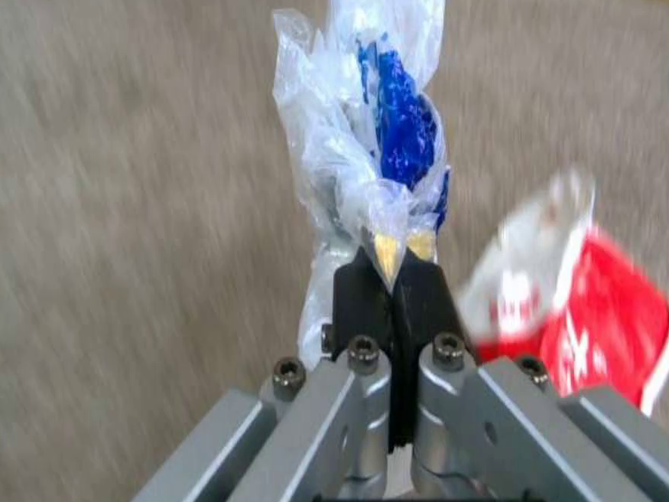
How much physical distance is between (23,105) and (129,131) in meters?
0.076

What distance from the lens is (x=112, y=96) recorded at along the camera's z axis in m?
0.287

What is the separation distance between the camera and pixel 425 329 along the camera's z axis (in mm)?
103

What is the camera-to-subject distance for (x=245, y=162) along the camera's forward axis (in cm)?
27.0

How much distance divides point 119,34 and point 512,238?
0.332 m

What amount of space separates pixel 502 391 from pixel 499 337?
0.110 meters

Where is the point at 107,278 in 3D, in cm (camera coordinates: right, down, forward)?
(-13.4, 1.2, 22.3)

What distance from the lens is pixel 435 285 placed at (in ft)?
0.379

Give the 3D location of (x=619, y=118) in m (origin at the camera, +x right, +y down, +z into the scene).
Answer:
(0.266, -0.093, 0.335)

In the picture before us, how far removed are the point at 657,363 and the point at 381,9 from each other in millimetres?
210

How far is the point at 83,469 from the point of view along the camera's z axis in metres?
0.179

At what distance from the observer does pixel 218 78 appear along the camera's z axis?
305mm

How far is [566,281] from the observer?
16.2 centimetres

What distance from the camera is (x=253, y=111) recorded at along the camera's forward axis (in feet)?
0.959

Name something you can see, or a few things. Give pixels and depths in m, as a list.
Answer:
- red-white cup (592, 319): 0.202 m

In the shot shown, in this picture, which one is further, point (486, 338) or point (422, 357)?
point (486, 338)

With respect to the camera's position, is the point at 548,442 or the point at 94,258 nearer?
the point at 548,442

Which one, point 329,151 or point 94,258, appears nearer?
point 329,151
